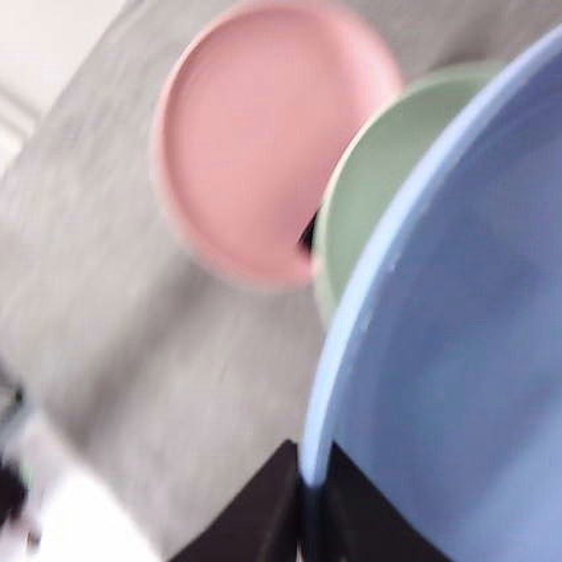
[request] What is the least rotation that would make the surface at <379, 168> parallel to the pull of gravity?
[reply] 10 degrees
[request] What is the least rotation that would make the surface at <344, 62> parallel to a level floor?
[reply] 58 degrees
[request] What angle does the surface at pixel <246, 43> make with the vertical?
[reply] 11 degrees
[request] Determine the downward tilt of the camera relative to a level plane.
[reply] 52 degrees
